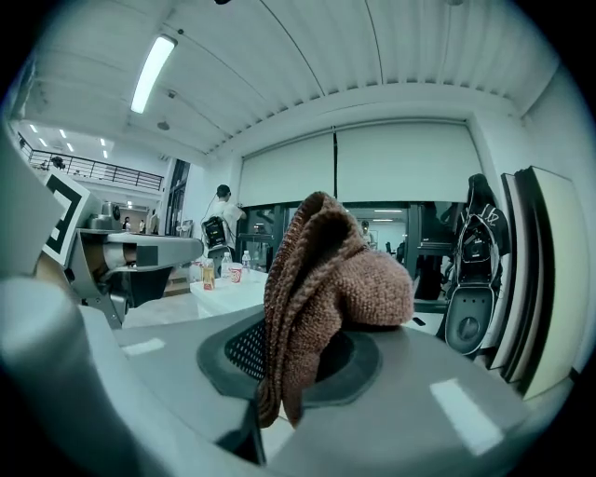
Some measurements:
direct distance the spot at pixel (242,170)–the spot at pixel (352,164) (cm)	195
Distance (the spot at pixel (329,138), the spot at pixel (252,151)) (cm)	138
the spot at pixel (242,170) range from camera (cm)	242
